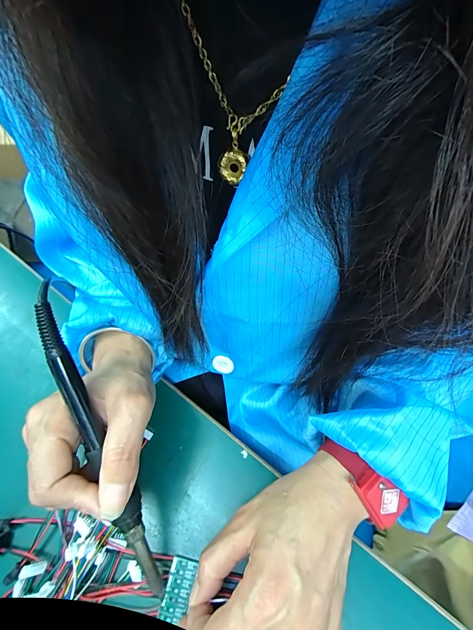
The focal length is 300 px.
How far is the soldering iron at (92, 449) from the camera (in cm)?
19.6
